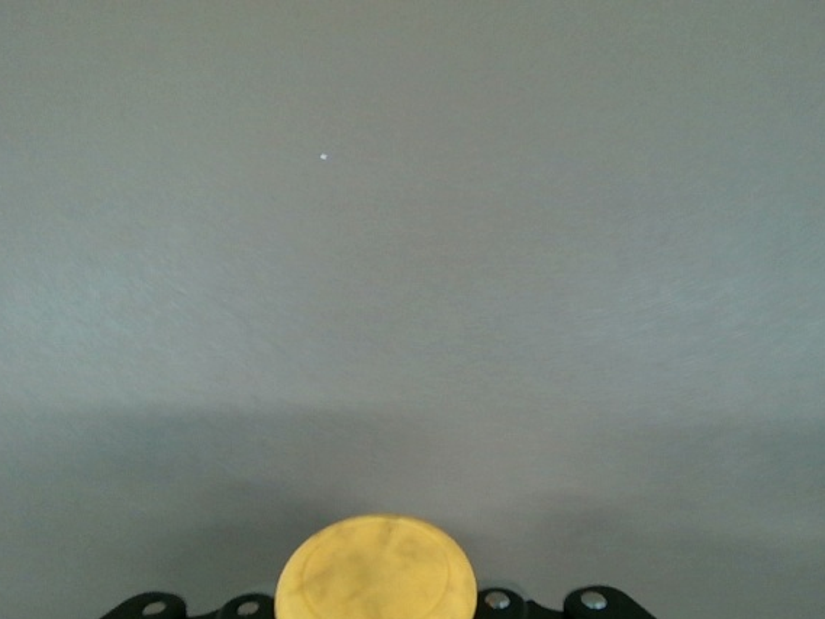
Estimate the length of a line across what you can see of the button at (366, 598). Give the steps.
Physical size ≈ 3.7 cm
Edge pixels: (276, 598), (476, 598)
Size in the image = 476 − 276 = 200 px
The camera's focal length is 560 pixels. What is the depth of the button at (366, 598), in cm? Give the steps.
Depth = focal length × physical size / size in the image = 560 × 3.7 / 200 = 10.4 cm
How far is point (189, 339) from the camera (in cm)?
24.3
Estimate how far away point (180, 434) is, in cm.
24.1
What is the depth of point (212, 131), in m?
0.248
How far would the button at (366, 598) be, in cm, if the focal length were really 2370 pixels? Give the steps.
Depth = focal length × physical size / size in the image = 2370 × 3.7 / 200 = 43.8 cm
